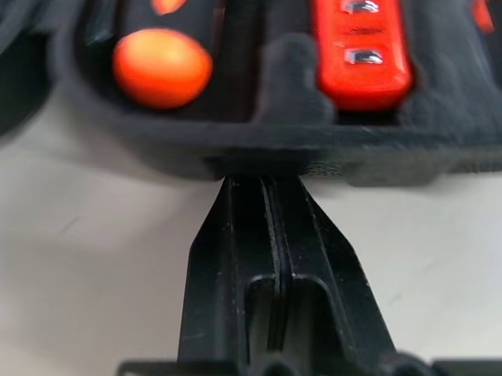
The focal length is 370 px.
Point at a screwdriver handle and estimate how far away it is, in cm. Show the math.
Position in the image: (165, 32)
Edges: (120, 11), (216, 22)
Span in the image = sqrt((216 - 120)**2 + (22 - 11)**2) = 97 px
True span ~ 2.5 cm
Depth = focal length * true span / span in the image = 370 * 2.5 / 97 = 9.5 cm
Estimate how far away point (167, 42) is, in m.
0.090
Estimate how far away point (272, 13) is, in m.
0.103
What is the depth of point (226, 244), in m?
0.065
